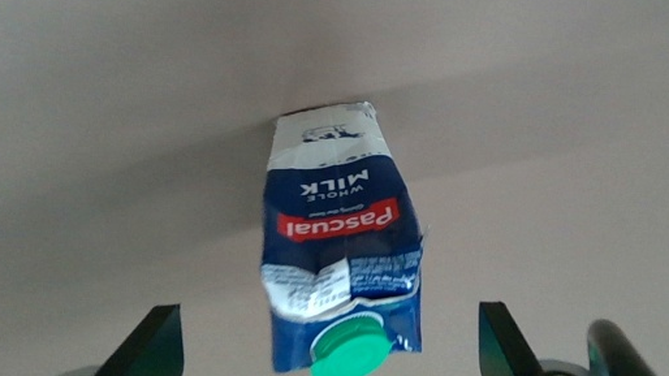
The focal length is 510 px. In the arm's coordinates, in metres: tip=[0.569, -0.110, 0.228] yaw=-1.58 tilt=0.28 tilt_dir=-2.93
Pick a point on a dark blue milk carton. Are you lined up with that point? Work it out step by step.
Dark blue milk carton: pixel (341, 255)
Going straight down, the gripper lands at: (326, 92)
Gap right in the image: about 0.005 m
Gap up in the image: about -0.005 m
Image right, in the arm's axes = (cos(yaw), sin(yaw)) = (cos(-1.58), sin(-1.58)) = (-0.009, -1.000)
Image up, in the arm's axes = (-sin(yaw), cos(yaw)) = (1.000, -0.009)
Move = gap right * image right + gap up * image up = 0.005 * (-0.009, -1.000) + (-0.005) * (1.000, -0.009) = (-0.005, -0.005) m
Goal = tip + move = (0.569, -0.110) + (-0.005, -0.005) = (0.564, -0.115) m
Length of the move = sqrt((-0.005)^2 + (-0.005)^2) = 0.007 m
Lined up (within 0.02 m)? 0.007 < 0.02, so yes
